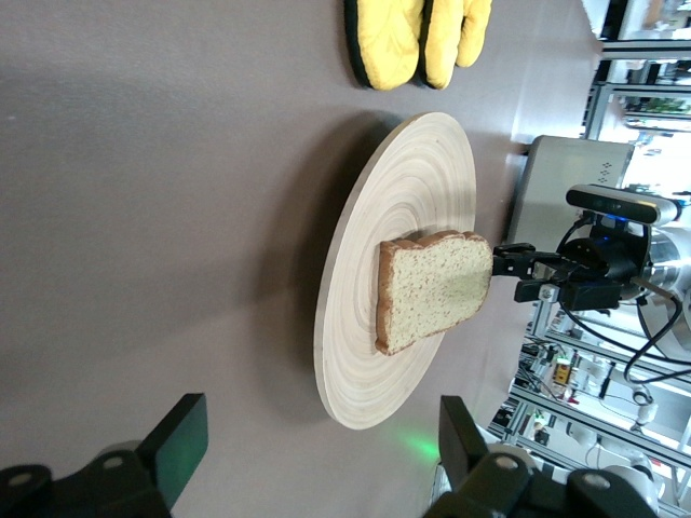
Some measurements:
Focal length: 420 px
[request] Say whether the arm needs to shift left or right to align with the plate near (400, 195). Tell me briefly.
[reply] Right, no doubt.
[request] Say whether the arm needs to shift left or right to align with the toast. Tell me briefly.
[reply] Right, no doubt.
[request] Please tell me how far I should go up or down in the gripper's own frame to center on the toast. Tell me briefly.
[reply] 13mm up.
